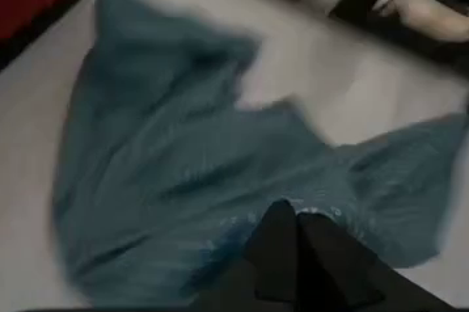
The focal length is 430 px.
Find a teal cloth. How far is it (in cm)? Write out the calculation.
Position in the image: (178, 163)
Edge pixels: (64, 136), (436, 235)
Apparent size = √((436 − 64)² + (235 − 136)²) = 385 px
Actual size ≈ 44.2 cm
Depth = focal length × actual size / apparent size = 430 × 44.2 / 385 = 49.4 cm
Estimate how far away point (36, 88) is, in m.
0.509
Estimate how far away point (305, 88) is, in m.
0.598
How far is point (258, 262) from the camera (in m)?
0.073
